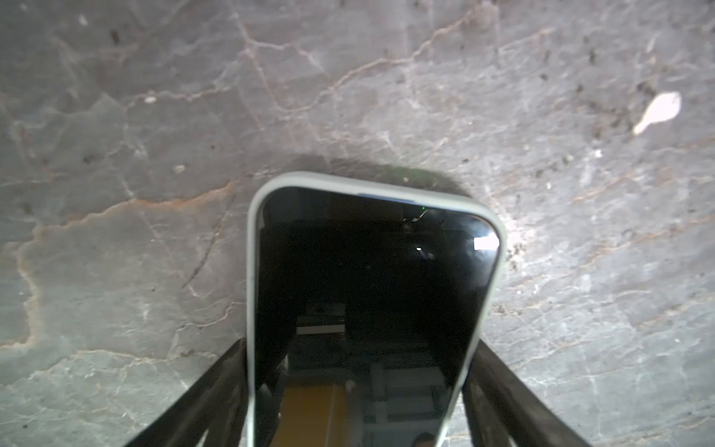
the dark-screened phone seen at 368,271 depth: 7.8 centimetres.
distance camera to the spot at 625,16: 6.5 centimetres.
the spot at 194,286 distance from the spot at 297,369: 4.5 centimetres.
